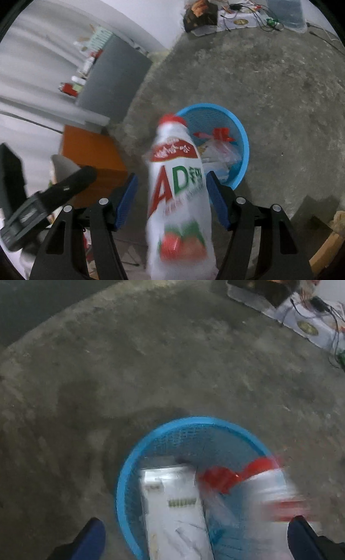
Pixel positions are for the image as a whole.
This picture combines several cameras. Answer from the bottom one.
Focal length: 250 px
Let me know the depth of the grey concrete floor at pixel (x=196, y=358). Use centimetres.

73.4cm

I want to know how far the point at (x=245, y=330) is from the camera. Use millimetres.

824mm

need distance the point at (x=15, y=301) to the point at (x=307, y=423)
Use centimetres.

98.5cm

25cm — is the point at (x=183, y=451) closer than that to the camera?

no

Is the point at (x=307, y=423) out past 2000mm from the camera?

no

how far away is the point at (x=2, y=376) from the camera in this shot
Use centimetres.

65.2cm

